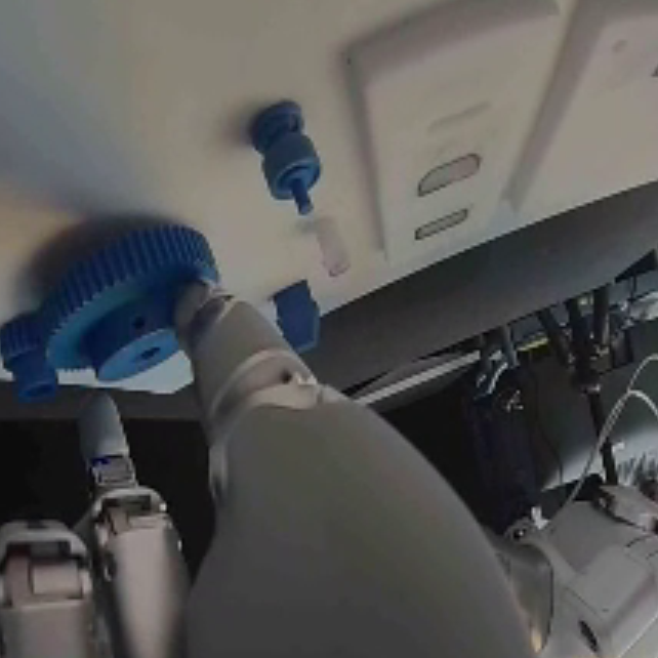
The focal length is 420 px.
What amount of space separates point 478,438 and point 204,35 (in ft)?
8.272

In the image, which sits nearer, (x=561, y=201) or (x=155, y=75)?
(x=155, y=75)

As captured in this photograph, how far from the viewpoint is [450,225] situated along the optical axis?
0.189 meters

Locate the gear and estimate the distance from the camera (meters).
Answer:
(121, 312), 0.117 meters

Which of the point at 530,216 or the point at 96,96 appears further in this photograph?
the point at 530,216

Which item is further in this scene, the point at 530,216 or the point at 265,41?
the point at 530,216

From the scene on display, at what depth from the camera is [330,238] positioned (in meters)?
0.159

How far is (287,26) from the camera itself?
0.081m

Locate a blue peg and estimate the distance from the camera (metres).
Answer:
(287, 146), 0.099 metres

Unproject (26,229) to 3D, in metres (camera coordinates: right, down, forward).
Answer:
(-0.073, -0.025, 0.088)

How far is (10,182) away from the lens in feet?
0.242

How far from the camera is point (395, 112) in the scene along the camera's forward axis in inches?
4.19

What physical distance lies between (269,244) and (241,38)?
3.29 inches

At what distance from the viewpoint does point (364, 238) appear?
0.609ft

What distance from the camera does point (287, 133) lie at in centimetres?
10.0

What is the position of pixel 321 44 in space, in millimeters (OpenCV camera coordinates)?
(1, -50, 89)

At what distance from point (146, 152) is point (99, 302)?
0.040m

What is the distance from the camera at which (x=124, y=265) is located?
109 millimetres

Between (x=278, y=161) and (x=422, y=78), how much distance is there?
1.50 inches
